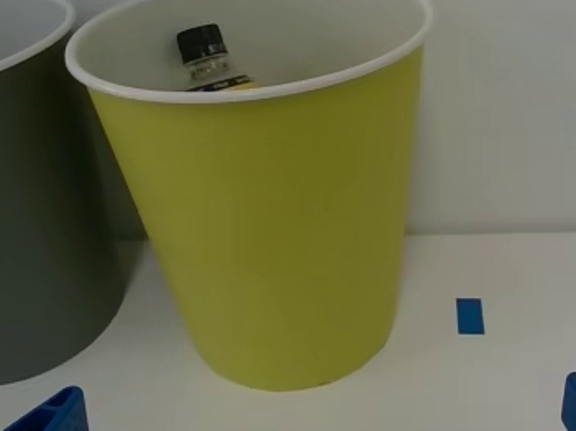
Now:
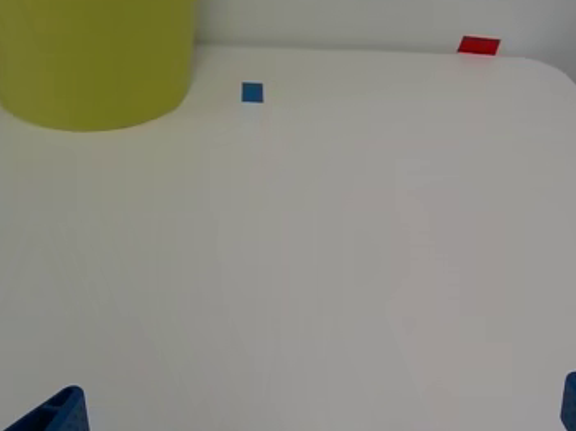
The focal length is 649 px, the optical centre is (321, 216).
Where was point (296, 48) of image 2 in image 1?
[515, 233]
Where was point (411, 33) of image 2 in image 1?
out of view
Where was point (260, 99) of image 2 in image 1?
[478, 328]
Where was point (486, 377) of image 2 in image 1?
out of view
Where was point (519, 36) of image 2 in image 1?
out of view
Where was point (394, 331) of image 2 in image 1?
out of view
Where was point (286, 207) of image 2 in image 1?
out of view
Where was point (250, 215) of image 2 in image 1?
out of view
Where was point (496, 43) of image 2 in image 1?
out of view
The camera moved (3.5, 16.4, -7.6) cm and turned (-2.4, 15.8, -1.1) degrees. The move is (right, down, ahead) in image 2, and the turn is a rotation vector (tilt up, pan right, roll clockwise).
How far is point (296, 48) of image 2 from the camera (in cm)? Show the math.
Same point in image 1: (515, 233)
Lens distortion: small
Corrected for the turn = (515, 233) rotated by (2.4, -15.8, 1.1) degrees = (330, 207)
Parallax in y = 207 − 48 = 159 px
Pixels from centre = 207 − 216 = -9 px
Depth = (focal length × move down − pixels from centre × move ahead) / parallax = (649 × 16.4 − (-9) × (-7.6)) / 159 = (10643.6 − 68.4) / 159 = 10575.2 / 159 = 66.5 cm
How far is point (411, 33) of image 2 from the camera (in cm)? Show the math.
Same point in image 1: out of view, so can't triangulate
Depth by eye ≈ 66.9 cm
